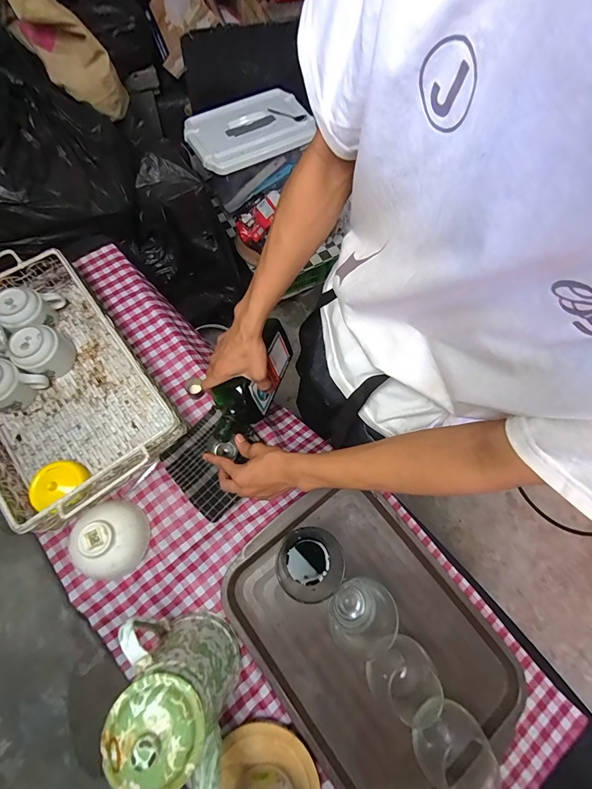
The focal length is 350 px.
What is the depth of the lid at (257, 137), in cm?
107.6
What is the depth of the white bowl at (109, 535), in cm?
50.6
